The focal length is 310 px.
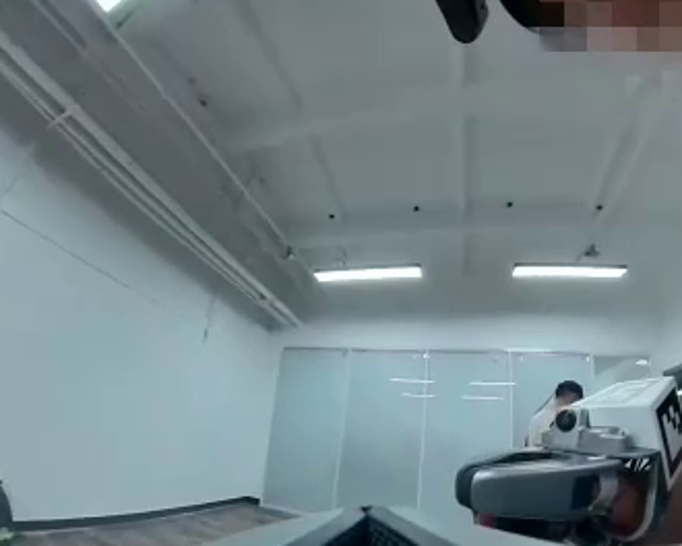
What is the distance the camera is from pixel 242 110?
293.6cm

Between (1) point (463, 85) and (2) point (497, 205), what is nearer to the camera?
(1) point (463, 85)

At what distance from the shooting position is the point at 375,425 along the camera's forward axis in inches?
141.80

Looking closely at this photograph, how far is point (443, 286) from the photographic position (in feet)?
14.41

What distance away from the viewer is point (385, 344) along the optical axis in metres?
4.17

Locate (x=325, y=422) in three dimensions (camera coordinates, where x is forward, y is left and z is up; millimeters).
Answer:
(3814, 224, -1976)

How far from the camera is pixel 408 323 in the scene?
4.24 metres

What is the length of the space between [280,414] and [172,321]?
1.99 metres

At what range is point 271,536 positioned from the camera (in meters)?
0.07

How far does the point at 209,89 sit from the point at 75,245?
1793mm

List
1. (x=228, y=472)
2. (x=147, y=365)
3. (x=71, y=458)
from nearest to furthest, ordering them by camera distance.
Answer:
(x=71, y=458) < (x=147, y=365) < (x=228, y=472)

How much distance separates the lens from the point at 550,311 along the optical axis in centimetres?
372.9

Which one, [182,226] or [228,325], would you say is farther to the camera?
[228,325]

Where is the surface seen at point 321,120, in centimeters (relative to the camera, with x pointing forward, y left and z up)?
(300.6, 19.1, 145.9)

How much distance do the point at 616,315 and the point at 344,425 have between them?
4.07 metres

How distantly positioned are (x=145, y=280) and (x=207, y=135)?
1601mm

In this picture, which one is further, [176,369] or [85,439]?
[176,369]

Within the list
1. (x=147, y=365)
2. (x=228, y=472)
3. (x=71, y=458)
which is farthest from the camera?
(x=228, y=472)

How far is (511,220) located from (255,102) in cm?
298.7

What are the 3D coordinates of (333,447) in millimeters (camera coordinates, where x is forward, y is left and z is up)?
(3597, 113, -2238)

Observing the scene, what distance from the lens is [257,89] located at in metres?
2.75

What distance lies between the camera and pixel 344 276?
11.480ft

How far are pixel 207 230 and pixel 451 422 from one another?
3.52 meters
